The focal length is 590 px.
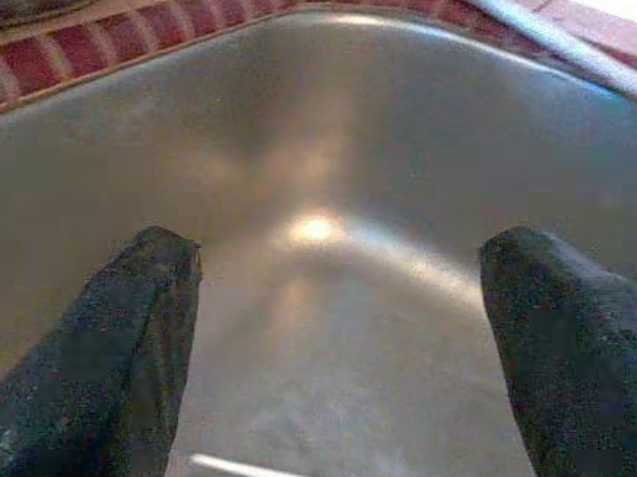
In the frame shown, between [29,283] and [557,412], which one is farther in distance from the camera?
[29,283]

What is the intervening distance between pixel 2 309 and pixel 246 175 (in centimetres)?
13.1

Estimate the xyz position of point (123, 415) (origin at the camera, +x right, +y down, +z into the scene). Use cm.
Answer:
(-2.1, 1.9, 6.2)

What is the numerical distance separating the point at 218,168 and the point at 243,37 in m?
0.060

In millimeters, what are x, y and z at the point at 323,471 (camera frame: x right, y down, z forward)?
(2, 97, 250)

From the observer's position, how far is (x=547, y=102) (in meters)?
0.265

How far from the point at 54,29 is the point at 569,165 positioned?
22.2 centimetres

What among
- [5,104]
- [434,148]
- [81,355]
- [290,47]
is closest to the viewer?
[81,355]

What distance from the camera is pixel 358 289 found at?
0.326 meters

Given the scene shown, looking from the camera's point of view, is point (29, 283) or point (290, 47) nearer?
point (29, 283)

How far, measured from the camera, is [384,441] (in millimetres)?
267

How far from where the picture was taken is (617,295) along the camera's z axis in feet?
0.242

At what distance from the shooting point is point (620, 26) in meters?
0.300

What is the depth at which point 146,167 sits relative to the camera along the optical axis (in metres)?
0.223

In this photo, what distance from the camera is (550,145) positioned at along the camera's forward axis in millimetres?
273

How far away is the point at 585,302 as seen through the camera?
74mm

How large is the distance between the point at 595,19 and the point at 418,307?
0.176m

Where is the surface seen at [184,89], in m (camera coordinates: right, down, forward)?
(-0.052, -0.058, 0.222)

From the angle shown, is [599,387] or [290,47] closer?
[599,387]

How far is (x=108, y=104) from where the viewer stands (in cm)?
19.2

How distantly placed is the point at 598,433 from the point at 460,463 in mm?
216

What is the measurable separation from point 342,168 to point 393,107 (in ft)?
0.140

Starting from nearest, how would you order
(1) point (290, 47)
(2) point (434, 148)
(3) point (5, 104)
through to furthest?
(3) point (5, 104) < (1) point (290, 47) < (2) point (434, 148)
